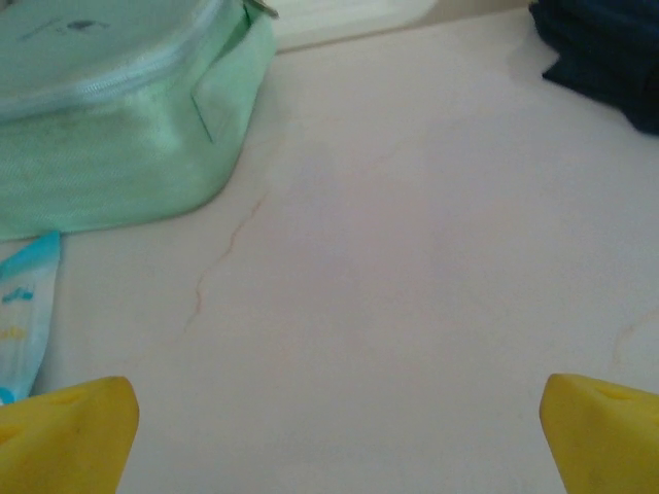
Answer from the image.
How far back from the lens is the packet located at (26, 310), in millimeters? 216 millimeters
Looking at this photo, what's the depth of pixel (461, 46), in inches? 13.3 inches
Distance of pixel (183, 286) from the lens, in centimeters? 21.3 centimeters
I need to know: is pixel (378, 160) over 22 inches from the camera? nope
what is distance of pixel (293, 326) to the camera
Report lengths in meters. 0.183 meters
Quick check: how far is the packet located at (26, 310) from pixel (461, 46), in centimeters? 36.3 centimeters
